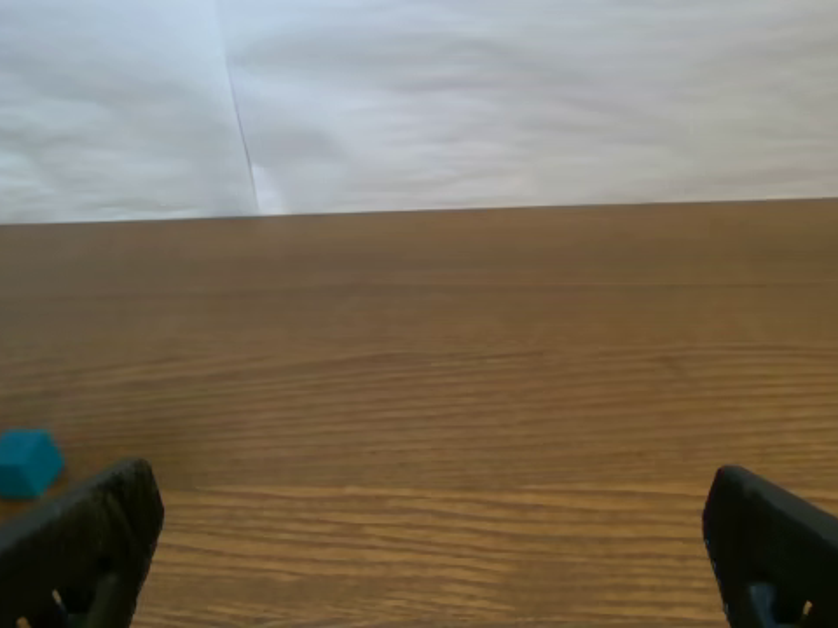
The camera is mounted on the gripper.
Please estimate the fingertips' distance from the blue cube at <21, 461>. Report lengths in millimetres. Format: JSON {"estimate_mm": 310}
